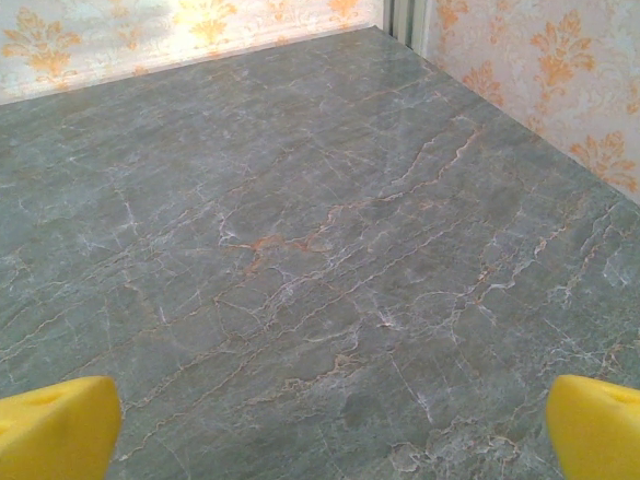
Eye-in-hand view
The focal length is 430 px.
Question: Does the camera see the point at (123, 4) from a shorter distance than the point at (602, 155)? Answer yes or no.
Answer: no

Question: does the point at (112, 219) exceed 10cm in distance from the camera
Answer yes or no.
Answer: yes

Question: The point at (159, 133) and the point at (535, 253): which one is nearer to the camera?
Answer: the point at (535, 253)

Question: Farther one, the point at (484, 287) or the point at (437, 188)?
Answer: the point at (437, 188)

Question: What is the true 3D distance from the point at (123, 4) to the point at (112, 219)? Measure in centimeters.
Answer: 23.0cm

